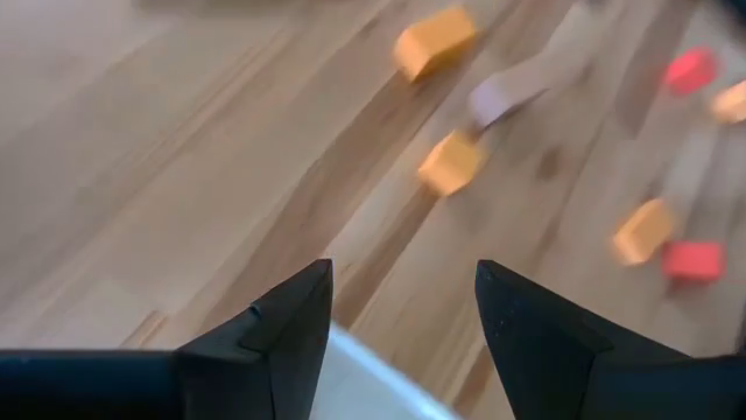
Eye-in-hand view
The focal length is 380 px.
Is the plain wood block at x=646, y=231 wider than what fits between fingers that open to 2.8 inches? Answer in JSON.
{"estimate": false}
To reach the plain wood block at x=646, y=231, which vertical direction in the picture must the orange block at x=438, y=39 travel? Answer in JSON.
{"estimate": "down"}
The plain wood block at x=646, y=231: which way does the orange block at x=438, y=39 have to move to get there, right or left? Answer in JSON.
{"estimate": "right"}
